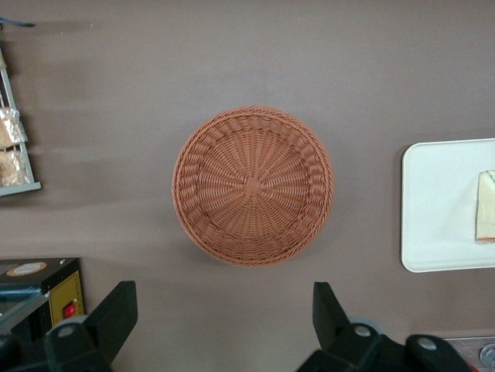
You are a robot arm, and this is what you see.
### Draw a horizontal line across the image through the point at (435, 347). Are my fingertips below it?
no

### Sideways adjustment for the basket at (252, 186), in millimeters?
20 right

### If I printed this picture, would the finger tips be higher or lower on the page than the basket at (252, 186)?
lower

